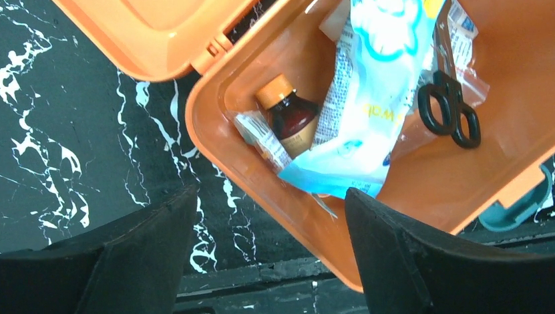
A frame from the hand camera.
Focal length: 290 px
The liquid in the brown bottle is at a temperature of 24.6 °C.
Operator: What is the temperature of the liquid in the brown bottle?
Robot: 24.6 °C
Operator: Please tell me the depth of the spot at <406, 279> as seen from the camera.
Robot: 3.3 inches
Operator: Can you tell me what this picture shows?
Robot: An open orange plastic box on a dark marbled surface holds a bottle, scissors and several packets, with the dark tips of a gripper in the foreground.
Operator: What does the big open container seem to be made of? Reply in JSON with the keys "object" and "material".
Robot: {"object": "open container", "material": "plastic"}
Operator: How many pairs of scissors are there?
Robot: There is one pair of scissors.
